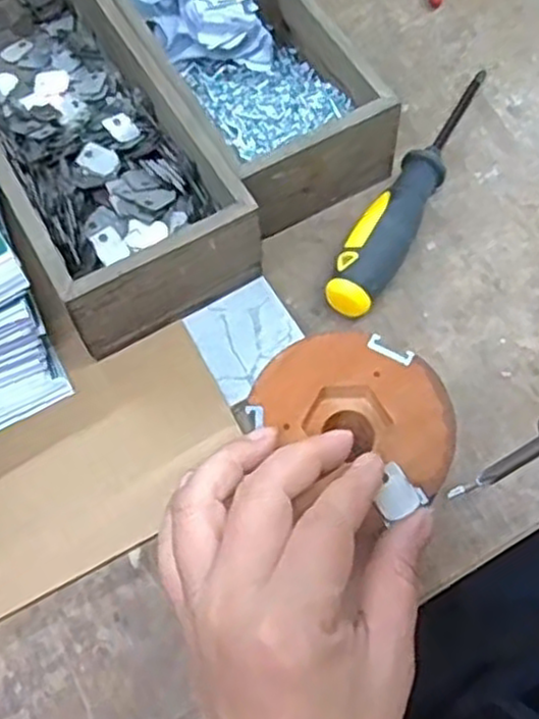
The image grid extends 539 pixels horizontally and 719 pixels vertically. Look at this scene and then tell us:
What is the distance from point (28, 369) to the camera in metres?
0.381

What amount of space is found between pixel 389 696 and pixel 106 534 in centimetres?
17.5

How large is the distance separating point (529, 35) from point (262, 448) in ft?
1.205

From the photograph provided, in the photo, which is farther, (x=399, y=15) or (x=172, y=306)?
(x=399, y=15)

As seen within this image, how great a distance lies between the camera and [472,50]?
0.483 m

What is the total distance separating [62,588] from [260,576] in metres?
0.162

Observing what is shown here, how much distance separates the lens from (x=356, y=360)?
29.5 cm

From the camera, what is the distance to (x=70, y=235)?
380 millimetres

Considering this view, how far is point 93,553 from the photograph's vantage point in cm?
36.4

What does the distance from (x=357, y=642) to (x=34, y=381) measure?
0.220 m

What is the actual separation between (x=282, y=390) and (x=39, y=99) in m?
0.276

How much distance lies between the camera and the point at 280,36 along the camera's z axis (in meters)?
0.474

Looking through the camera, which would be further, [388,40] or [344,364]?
[388,40]

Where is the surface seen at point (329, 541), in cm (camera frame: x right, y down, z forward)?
(1.9, 5.6, 23.6)

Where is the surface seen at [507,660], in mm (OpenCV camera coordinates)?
(119, 149, 378)

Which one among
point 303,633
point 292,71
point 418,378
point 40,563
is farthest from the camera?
point 292,71

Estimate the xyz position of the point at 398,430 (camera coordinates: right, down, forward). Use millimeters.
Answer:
(48, 27, 282)

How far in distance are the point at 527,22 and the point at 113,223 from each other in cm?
30.9

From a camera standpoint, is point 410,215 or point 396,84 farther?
point 396,84

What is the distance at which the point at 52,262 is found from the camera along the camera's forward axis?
347mm

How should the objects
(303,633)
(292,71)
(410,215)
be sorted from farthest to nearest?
1. (292,71)
2. (410,215)
3. (303,633)

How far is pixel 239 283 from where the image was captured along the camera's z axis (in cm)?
39.8

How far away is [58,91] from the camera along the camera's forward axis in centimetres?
45.8
